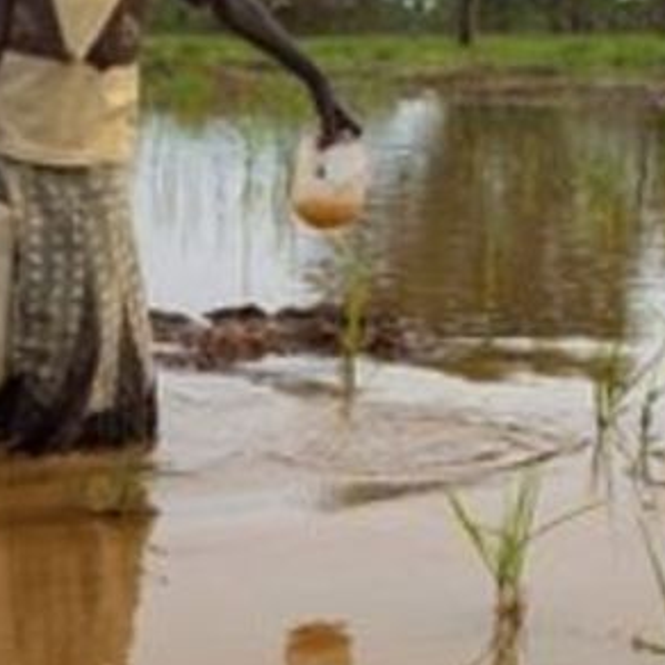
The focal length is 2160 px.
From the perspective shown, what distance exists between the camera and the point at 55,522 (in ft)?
13.1

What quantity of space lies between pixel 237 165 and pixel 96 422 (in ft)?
27.9

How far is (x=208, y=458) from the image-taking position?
465 centimetres

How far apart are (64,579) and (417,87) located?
77.6 feet

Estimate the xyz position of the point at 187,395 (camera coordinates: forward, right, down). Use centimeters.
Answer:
(542, -36, 16)

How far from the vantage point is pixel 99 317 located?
4578mm

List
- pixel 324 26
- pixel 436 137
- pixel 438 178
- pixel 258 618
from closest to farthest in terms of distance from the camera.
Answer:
pixel 258 618
pixel 438 178
pixel 436 137
pixel 324 26

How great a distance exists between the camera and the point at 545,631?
3348 mm

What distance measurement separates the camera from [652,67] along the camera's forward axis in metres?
27.8

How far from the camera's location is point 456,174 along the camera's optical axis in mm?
12549

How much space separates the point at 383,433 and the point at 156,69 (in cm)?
2389

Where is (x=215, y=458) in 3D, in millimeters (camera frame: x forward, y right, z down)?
(4650, -252, 272)

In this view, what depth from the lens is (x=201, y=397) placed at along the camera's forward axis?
5402 millimetres

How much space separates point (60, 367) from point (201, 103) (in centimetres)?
1735

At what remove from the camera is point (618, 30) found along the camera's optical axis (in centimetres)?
4777

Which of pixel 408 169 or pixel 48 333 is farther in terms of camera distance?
pixel 408 169

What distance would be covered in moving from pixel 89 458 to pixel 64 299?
344 mm

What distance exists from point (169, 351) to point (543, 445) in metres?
1.52

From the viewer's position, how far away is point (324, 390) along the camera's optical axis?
553 centimetres

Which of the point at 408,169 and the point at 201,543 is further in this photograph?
the point at 408,169

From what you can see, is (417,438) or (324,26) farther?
(324,26)

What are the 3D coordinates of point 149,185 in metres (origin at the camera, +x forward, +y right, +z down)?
(11.38, -0.96, -0.77)

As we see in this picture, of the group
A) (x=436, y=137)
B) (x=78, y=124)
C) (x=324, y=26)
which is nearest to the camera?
(x=78, y=124)
